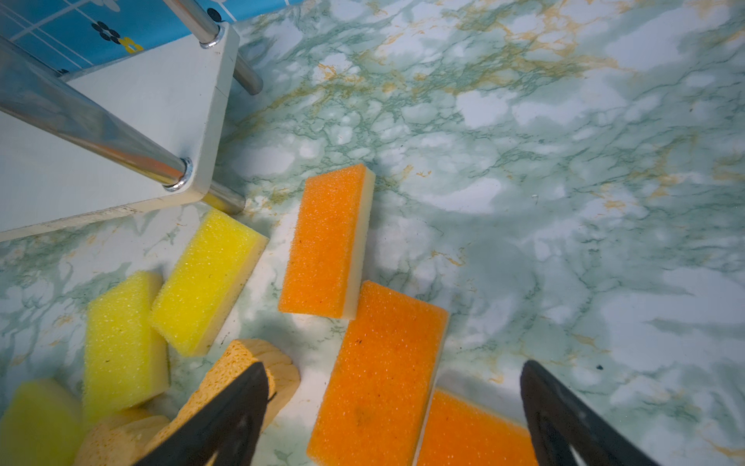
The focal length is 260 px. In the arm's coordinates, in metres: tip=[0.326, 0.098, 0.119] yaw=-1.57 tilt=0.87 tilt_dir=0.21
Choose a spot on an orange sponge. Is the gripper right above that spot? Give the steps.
Orange sponge: at (383, 375)
Where the gripper would land: (421, 356)
Gap right in the picture ≈ -0.026 m
Gap up in the picture ≈ -0.011 m
Picture right, in the arm's axes = (cos(yaw), sin(yaw)) = (cos(-1.57), sin(-1.57)) = (0.001, -1.000)
Picture up, in the arm's axes = (-sin(yaw), cos(yaw)) = (1.000, 0.001)
Move = gap right · picture right + gap up · picture up = -0.026 · (0.001, -1.000) + (-0.011) · (1.000, 0.001) = (-0.011, 0.026) m
Target = tip + move = (0.326, 0.098) + (-0.011, 0.026) = (0.315, 0.124) m
Distance to move = √((-0.011)² + 0.026²) = 0.028 m
Lined up (within 0.02 m)? 0.028 ≥ 0.02, so no
